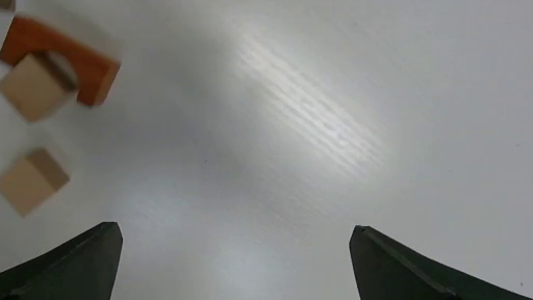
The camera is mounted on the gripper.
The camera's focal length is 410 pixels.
Prompt: Should the robot move its gripper left or right to get away from the tan block seen at (36,88)?
Response: right

Prompt: To drag the tan block seen at (36,88) across to the reddish-brown arch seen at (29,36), does it go up or down in the image?
Response: up

Prompt: right or left: gripper position relative to the reddish-brown arch in the photo?
Response: right

